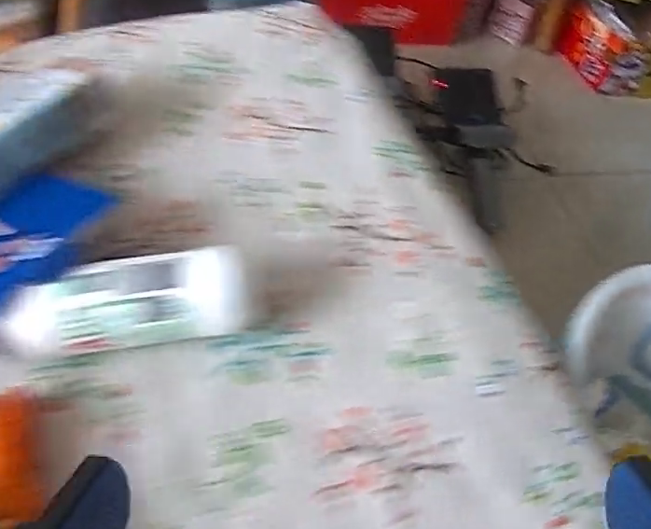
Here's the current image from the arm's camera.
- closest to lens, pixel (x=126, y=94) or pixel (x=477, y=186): pixel (x=126, y=94)
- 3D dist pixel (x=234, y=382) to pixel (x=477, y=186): 0.56 metres
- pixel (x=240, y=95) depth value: 0.34 metres
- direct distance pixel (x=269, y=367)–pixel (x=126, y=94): 0.20 metres
